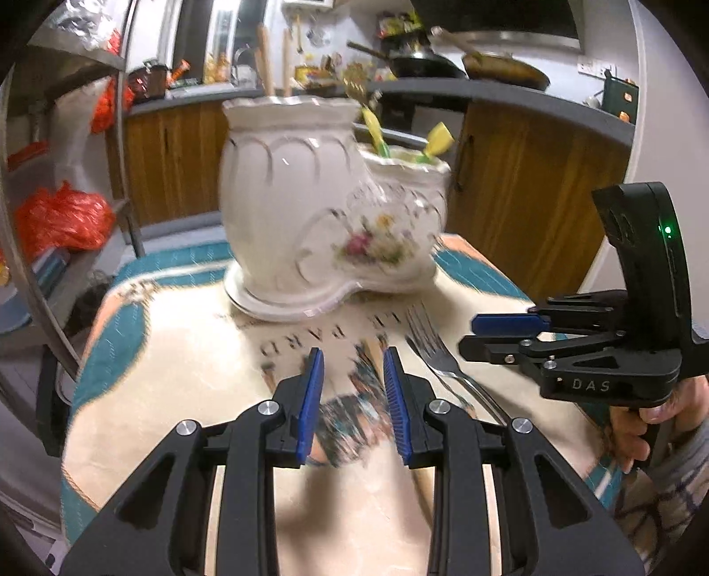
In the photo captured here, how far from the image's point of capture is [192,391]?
140 mm

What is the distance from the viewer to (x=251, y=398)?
14.5 cm

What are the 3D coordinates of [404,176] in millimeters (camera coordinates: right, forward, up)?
(35, 166, 75)

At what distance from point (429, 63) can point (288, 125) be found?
1131mm

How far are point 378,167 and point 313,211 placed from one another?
0.192ft

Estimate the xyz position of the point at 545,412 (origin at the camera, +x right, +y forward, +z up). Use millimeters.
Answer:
(141, 146, -88)

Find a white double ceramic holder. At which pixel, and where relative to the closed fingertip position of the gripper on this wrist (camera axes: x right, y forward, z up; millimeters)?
(309, 212), offset (-22, 9, 76)

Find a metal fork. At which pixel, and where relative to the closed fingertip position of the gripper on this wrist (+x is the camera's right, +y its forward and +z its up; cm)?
[437, 349], offset (6.5, 6.4, -1.0)

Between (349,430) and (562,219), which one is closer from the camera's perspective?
(349,430)

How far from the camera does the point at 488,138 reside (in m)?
0.49

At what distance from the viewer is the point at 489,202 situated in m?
0.55

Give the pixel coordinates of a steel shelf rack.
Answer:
[25,274]

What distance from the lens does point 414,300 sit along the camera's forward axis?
0.788ft

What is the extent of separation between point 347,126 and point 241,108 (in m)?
0.06

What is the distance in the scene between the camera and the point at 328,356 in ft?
0.59

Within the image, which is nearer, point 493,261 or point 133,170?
point 493,261

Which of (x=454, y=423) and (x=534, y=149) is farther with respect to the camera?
(x=534, y=149)

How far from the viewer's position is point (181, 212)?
129.7 cm

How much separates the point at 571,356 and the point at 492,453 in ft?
0.27

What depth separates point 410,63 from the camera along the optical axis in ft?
2.67
